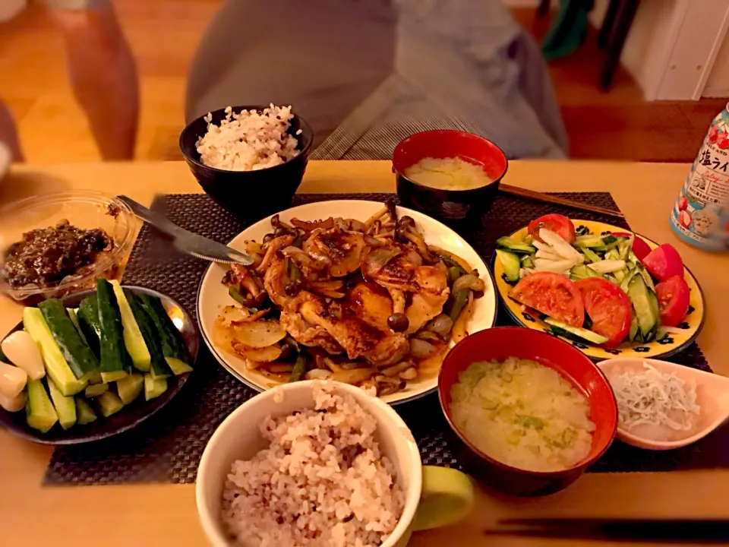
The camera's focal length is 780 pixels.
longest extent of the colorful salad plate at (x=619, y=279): 7 inches
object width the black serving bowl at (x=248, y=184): 4 inches
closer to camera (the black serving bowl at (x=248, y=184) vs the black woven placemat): the black woven placemat
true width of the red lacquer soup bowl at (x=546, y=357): 5 inches
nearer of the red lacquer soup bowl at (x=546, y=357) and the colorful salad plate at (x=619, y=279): the red lacquer soup bowl
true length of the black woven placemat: 18 inches
